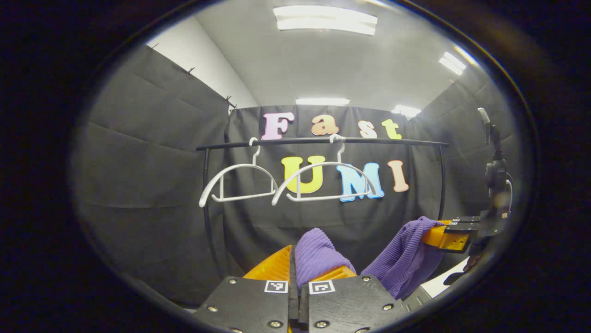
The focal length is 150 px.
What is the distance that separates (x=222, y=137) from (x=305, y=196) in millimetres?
969

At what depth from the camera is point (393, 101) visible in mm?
2295

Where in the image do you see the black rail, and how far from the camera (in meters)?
[323, 140], 0.432 meters

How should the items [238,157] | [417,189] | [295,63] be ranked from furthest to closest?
[295,63] > [238,157] > [417,189]

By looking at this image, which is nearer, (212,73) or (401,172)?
(401,172)

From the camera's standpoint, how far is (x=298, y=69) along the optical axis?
6.620ft

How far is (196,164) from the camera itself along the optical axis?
90.6 centimetres

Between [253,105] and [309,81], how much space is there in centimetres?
123.4

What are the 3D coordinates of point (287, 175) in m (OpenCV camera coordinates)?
(-0.058, 0.056, 1.126)

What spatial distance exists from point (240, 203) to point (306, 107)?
1169mm

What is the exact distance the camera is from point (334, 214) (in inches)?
36.71

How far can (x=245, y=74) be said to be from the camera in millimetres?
2013

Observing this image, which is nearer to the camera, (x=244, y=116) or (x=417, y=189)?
(x=417, y=189)

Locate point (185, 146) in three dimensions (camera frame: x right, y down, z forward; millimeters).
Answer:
(-764, -176, 811)

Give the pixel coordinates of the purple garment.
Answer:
(318,254)

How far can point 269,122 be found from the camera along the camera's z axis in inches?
51.52

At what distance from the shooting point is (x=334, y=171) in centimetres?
110.0

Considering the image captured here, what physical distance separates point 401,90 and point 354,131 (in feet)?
7.260

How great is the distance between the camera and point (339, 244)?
842mm
